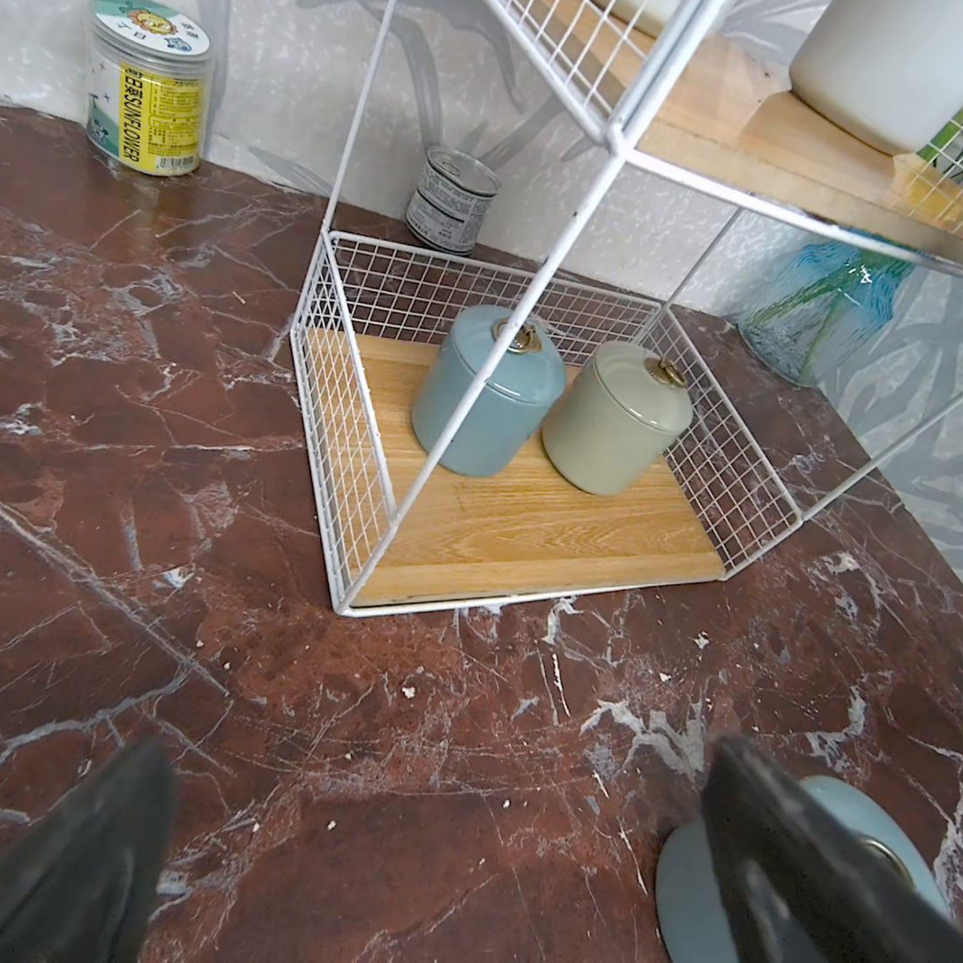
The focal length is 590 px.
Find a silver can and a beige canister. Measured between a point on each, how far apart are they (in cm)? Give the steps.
Silver can: at (456, 193), depth ≈ 53.1 cm
Beige canister: at (621, 414), depth ≈ 37.5 cm
Gap across the image ≈ 21.3 cm
Depth gap = 53.1 - 37.5 = 15.6 cm
Total distance = √(gap across the image² + depth gap²) = √(21.3² + 15.6²) = 26.4 cm
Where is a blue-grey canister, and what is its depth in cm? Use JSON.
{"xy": [526, 384], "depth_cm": 33.7}
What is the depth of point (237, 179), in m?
0.500
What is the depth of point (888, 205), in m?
0.202
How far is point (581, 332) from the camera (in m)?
0.584
